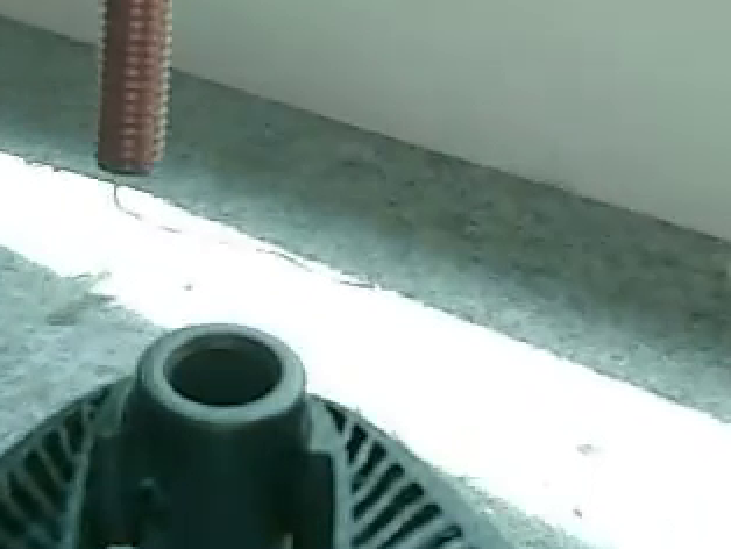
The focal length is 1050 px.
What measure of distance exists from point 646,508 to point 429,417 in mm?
71

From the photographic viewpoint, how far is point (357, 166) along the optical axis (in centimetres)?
51.1

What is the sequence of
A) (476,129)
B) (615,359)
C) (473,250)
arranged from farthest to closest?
1. (476,129)
2. (473,250)
3. (615,359)

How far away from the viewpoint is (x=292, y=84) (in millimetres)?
568

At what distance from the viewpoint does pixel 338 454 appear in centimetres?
11.0

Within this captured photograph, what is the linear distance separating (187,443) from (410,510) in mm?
23

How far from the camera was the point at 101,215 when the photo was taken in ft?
1.467

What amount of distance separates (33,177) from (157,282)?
0.355 ft

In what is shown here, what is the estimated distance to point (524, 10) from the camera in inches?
19.10

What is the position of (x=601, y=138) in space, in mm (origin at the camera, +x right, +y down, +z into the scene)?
(108, -63, 491)

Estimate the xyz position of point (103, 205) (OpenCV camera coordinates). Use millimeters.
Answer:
(-116, -30, 456)

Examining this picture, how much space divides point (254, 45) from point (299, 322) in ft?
0.762

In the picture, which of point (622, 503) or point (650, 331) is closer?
point (622, 503)

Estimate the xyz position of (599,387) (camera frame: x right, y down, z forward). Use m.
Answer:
(0.081, 0.039, 0.377)

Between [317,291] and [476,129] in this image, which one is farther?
[476,129]

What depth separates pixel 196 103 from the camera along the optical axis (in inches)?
22.17

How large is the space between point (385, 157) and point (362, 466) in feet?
1.389

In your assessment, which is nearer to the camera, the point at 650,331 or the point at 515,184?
the point at 650,331

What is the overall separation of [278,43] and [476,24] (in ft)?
0.386

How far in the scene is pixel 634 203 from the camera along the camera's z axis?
495 mm

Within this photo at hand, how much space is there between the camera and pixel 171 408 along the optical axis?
0.339ft

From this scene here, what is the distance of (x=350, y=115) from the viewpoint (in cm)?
55.6

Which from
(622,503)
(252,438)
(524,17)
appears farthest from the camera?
(524,17)
